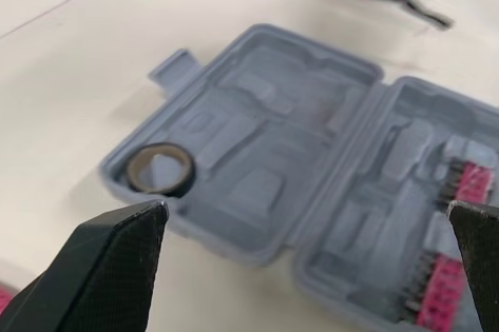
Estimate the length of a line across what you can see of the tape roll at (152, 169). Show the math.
Actual size ~ 4.2 cm
Endpoints: (126, 169), (194, 169)
Apparent size = 194 - 126 = 68 px
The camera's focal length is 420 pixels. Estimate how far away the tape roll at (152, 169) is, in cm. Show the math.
Distance = focal length * actual size / apparent size = 420 * 4.2 / 68 = 25.9 cm
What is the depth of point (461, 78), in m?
0.353
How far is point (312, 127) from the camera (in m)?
0.294
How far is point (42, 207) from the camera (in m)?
0.246
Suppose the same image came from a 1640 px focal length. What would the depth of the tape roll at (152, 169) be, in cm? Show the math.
Distance = focal length * actual size / apparent size = 1640 * 4.2 / 68 = 101.3 cm
